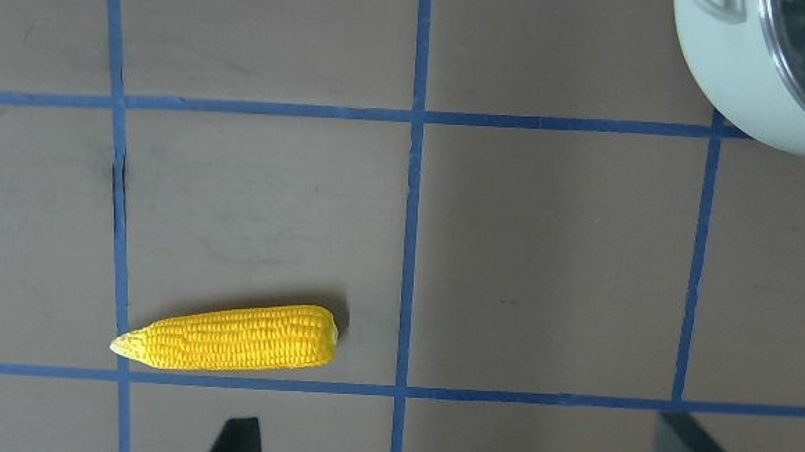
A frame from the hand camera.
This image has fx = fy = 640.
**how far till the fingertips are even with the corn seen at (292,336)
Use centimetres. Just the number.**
33.0

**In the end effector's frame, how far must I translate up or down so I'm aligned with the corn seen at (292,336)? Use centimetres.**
down 8.4

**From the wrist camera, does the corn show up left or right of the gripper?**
left

